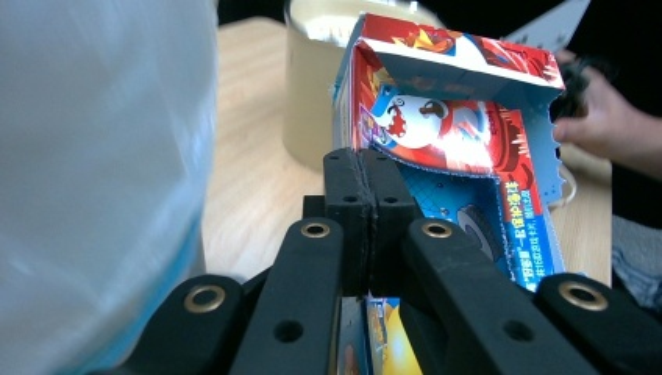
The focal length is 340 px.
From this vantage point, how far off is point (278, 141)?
Somewhere near 35.9 centimeters.
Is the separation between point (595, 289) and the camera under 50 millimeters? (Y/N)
N.
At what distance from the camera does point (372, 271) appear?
Roughly 8.7 centimeters from the viewpoint.
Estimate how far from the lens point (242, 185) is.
Looks like 30.3 centimeters.
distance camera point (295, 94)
About 29.3 centimeters.
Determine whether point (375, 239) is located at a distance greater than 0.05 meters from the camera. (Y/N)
Y.
